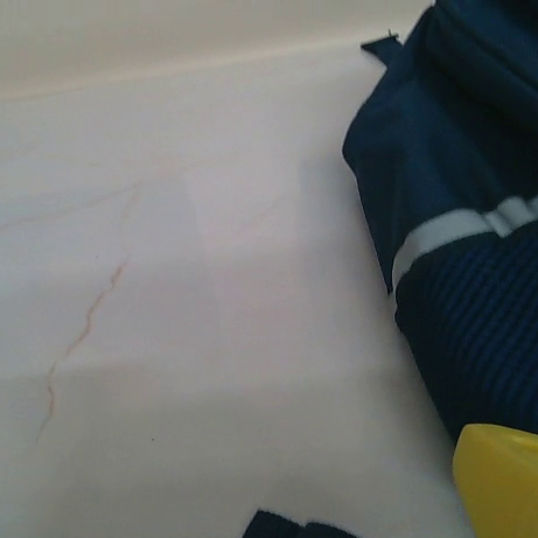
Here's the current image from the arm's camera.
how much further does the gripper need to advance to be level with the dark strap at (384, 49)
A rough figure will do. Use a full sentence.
Along the tool axis, the dark strap at (384, 49) sits beyond the tool tip by 33 centimeters.
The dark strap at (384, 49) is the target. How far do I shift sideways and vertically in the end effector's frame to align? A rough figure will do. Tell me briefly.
Shift 13 centimeters to the right and 8 centimeters up.
